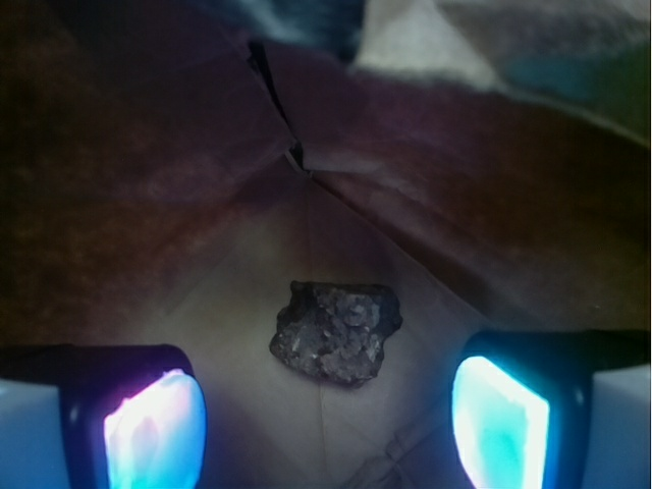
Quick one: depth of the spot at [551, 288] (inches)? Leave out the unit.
4.0

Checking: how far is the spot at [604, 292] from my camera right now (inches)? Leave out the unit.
3.6

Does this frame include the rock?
yep

